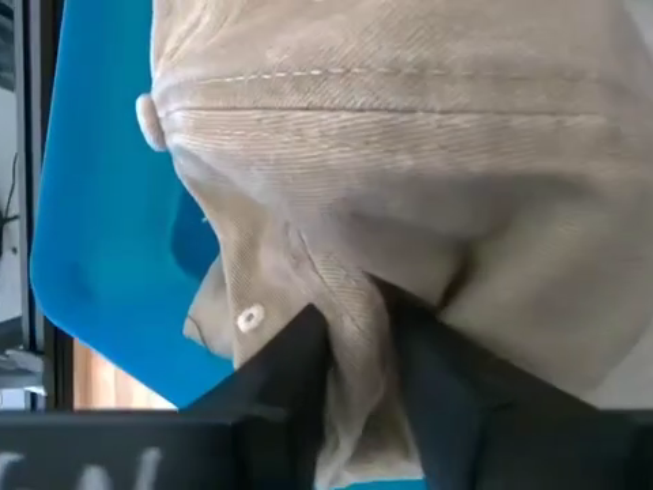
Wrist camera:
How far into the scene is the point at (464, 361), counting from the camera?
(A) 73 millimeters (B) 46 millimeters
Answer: A
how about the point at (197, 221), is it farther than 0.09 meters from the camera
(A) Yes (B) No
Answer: A
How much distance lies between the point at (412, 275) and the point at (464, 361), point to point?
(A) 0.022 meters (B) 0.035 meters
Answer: A
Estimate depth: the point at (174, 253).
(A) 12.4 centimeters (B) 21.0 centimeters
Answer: B
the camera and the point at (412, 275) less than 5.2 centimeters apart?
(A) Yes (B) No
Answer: B
